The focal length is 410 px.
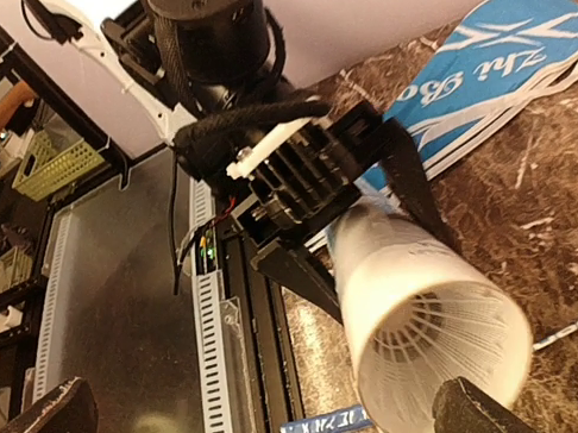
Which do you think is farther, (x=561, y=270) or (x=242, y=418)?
(x=242, y=418)

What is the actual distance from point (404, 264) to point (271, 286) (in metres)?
0.396

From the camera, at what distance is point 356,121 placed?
0.689 ft

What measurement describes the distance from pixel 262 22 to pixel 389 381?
18.0 cm

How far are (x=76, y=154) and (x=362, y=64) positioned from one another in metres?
0.640

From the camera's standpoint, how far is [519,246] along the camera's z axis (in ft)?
1.336

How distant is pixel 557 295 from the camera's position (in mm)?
360

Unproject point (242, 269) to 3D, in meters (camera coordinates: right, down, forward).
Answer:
(-0.064, 0.072, 0.550)

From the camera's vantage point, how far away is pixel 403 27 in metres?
0.701

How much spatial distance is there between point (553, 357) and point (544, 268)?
0.098 metres

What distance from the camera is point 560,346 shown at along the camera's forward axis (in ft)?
1.091

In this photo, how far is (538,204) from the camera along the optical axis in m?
0.421

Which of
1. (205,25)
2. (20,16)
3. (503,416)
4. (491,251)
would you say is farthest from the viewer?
(20,16)

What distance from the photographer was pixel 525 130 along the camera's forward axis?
18.74 inches

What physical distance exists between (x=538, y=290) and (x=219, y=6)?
1.313 ft

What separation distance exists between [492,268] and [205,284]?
37.6 centimetres

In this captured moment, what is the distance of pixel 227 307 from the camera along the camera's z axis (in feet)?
1.713

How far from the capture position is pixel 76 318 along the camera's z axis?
63.7 centimetres

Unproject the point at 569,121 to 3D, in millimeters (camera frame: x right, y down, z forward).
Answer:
(379, -122, 451)

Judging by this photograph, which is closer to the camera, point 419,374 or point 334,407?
point 419,374

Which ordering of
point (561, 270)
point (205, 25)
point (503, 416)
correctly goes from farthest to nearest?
point (561, 270) → point (205, 25) → point (503, 416)

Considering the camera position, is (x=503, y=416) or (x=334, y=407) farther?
(x=334, y=407)

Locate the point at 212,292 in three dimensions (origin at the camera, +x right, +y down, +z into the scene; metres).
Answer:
(-0.105, 0.104, 0.549)
